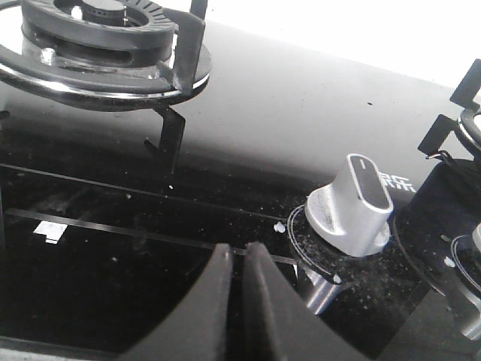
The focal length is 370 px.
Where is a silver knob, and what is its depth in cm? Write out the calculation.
Pixel: (353, 203)
Opposite edges: (330, 183), (388, 240)
Size in the image = sqrt((388 - 330)^2 + (240 - 183)^2) = 81 px
Actual size ≈ 3.8 cm
Distance from the camera = focal length * actual size / size in the image = 370 * 3.8 / 81 = 17.4 cm
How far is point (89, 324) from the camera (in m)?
0.125
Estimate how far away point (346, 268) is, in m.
0.176
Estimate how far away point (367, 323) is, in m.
0.155
